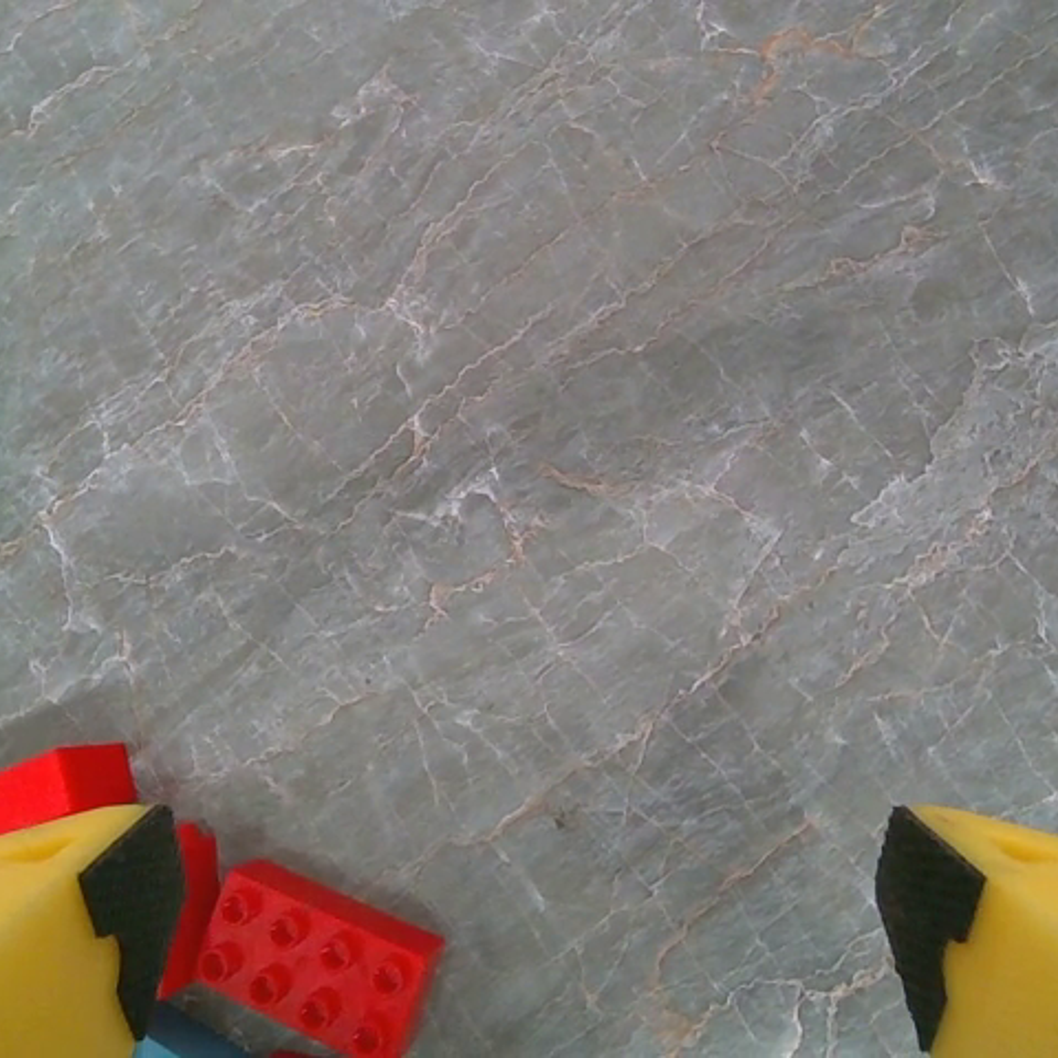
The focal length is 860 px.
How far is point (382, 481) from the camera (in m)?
0.28
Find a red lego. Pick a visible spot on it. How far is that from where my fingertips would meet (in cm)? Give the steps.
Where the fingertips would meet: at (528, 845), depth ≈ 9.3 cm
Red lego: at (331, 968), depth ≈ 23.4 cm
Forward = object depth − fingertip depth = 23.4 − 9.3 = 14.1 cm
Right of the fingertips ≈ -5.3 cm
Down from the fingertips ≈ 8.7 cm
Total distance = √(forward² + right² + down²) = √(14.1² + (-5.3)² + 8.7²) = 17.4 cm
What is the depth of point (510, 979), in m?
0.24
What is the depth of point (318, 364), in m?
0.30
